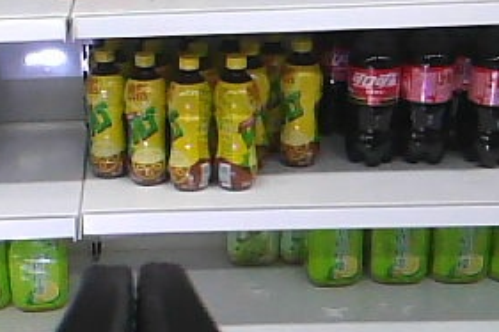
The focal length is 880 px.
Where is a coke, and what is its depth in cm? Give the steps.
Location: (375, 55)
Edge pixels: (349, 96), (397, 99)
Apparent size = √((397 − 349)² + (99 − 96)²) = 48 px
True size ≈ 7.2 cm
Depth = focal length × true size ÷ apparent size = 880 × 7.2 ÷ 48 = 132.0 cm
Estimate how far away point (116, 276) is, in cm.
11.3
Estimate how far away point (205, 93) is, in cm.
128.2
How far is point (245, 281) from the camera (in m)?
1.548
